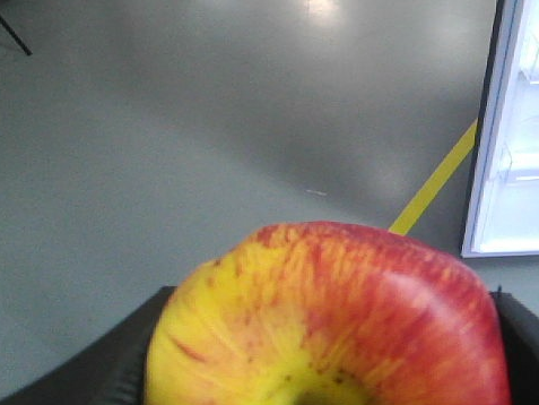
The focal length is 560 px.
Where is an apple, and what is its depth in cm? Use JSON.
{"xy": [330, 356], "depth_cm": 9.2}
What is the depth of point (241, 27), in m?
2.594
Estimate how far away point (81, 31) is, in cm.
267.0
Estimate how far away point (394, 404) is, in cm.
9.1
